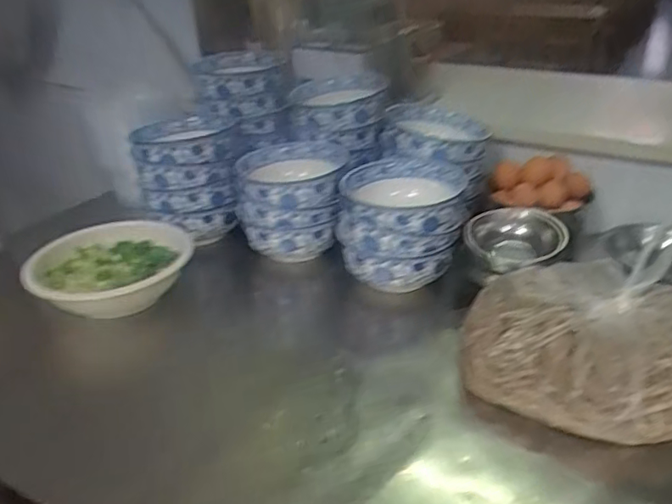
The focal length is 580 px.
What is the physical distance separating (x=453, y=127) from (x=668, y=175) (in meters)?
0.334

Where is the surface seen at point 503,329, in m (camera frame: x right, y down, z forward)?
(0.180, 0.083, 0.617)

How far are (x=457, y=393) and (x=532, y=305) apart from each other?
0.412 feet

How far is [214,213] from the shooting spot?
0.882m

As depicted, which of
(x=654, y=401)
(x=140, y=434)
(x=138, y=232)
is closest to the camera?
(x=654, y=401)

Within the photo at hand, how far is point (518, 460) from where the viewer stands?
567 millimetres

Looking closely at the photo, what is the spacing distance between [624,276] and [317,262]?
42.2 centimetres

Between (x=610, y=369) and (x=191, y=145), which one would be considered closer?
(x=610, y=369)

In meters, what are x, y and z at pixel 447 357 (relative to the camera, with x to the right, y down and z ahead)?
(0.133, 0.126, 0.685)

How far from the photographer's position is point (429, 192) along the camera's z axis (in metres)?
0.828

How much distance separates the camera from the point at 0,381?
73.6 centimetres

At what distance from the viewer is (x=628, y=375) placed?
1.836ft

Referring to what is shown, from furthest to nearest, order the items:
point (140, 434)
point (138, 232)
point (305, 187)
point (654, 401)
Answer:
point (138, 232)
point (305, 187)
point (140, 434)
point (654, 401)

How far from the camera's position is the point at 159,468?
1.845 ft

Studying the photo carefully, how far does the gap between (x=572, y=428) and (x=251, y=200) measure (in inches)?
19.26

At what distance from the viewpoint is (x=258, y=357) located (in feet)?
2.604

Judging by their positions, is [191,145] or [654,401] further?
[191,145]

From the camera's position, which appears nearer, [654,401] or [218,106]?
[654,401]

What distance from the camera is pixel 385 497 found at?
20.80 inches

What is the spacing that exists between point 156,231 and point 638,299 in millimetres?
660

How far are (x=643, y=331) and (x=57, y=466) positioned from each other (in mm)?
601

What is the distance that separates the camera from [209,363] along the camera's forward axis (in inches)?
31.02

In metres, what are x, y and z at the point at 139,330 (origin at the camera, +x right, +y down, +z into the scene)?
(-0.269, 0.108, 0.800)
